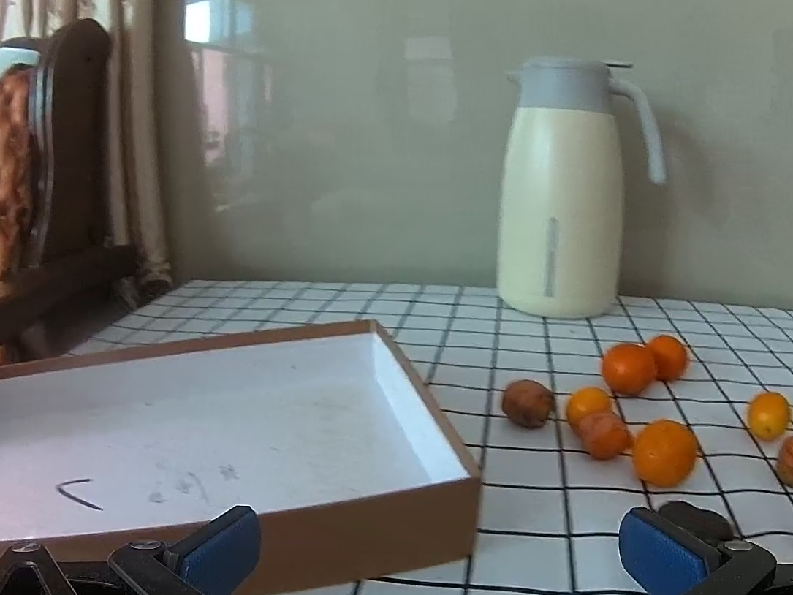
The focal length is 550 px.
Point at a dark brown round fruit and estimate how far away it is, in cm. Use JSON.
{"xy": [529, 400], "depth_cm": 34.2}
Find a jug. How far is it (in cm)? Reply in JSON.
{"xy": [561, 206], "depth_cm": 50.2}
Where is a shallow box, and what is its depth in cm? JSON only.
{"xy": [318, 427], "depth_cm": 34.3}
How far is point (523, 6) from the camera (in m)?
0.541
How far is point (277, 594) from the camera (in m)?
0.217
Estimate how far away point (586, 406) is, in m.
0.330
